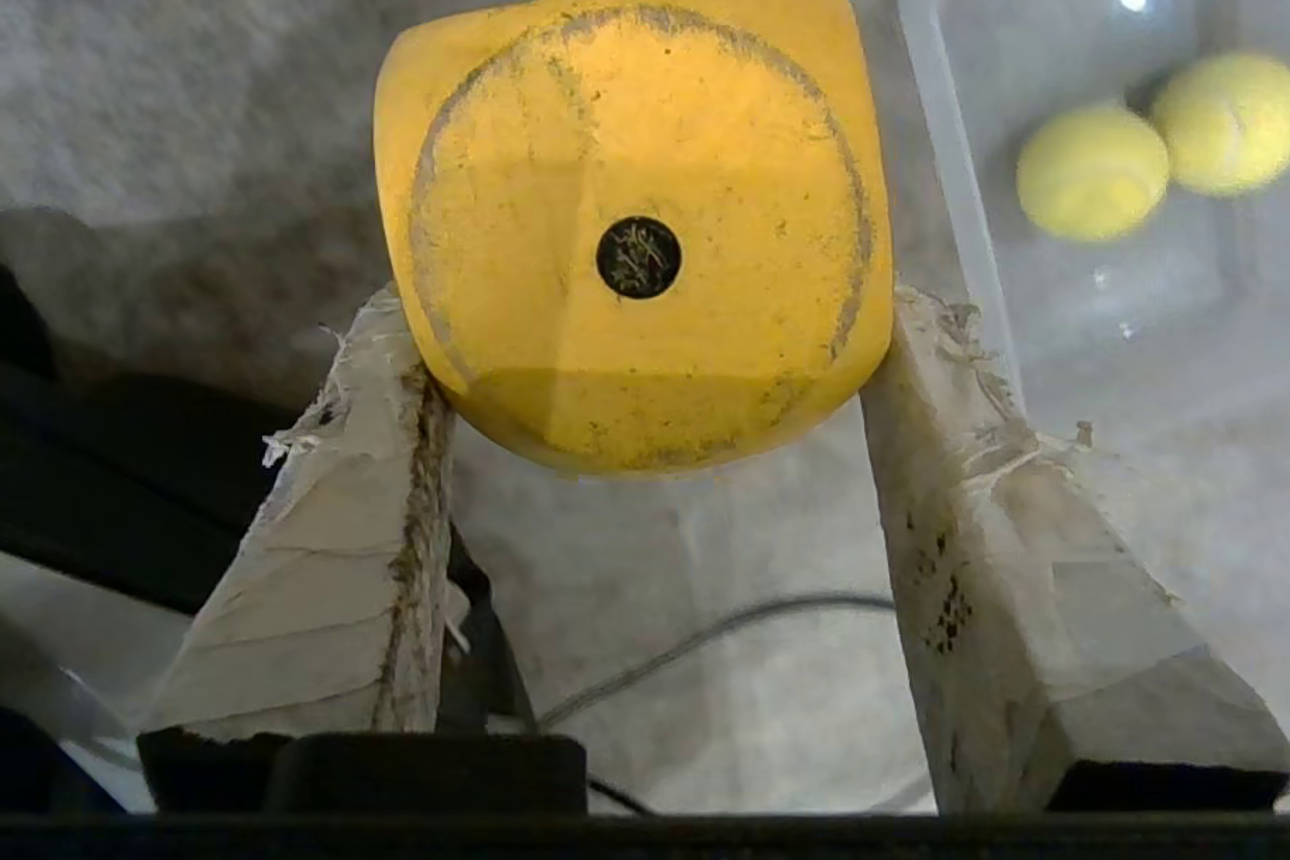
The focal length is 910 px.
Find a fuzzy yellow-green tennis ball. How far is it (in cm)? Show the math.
Location: (1232, 107)
Edge pixels: (1211, 56), (1259, 186)
Size in pixels = √((1259 − 1211)² + (186 − 56)²) = 139 px
True size ≈ 6.7 cm
Distance = focal length × true size / size in pixels = 910 × 6.7 / 139 = 43.9 cm
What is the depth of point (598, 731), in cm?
67.5
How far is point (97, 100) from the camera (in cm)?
45.4
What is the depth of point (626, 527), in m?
0.588
